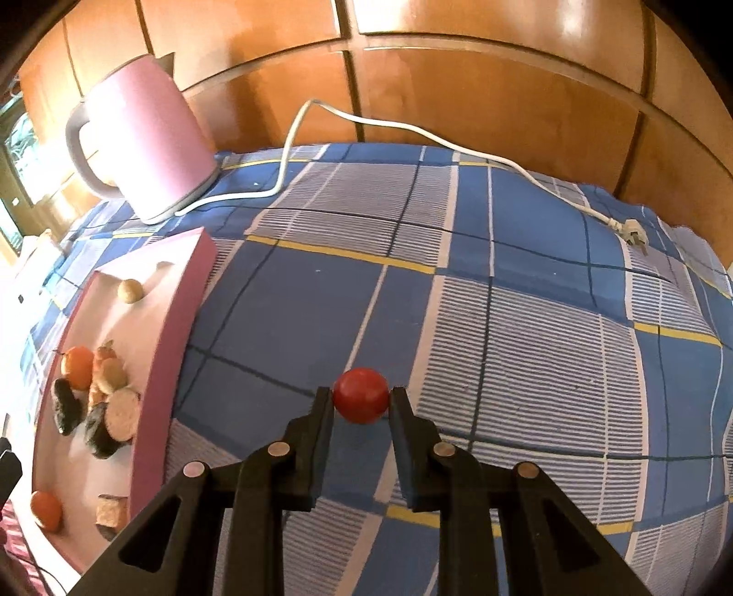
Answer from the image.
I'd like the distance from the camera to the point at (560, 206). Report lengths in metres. 0.191 m.
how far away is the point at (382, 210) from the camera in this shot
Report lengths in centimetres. 23.5 cm.
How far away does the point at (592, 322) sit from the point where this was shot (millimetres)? 153 mm.
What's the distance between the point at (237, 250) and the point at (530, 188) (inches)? 10.8 in.
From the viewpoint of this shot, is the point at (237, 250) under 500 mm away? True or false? True.
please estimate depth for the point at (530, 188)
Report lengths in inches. 8.3 in.
